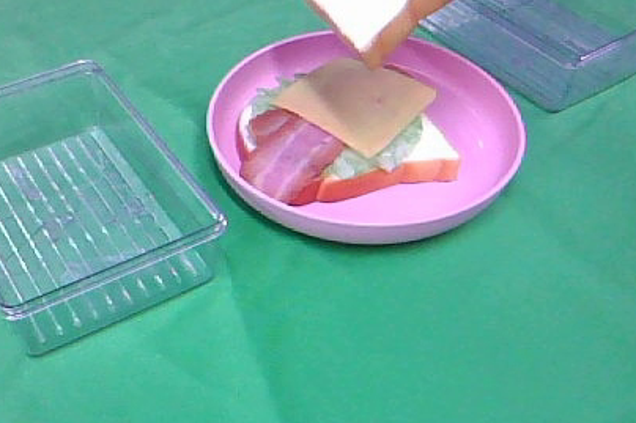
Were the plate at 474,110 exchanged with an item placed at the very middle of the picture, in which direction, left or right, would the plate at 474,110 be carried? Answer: Left.
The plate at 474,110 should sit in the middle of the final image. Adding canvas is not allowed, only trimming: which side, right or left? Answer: Left.
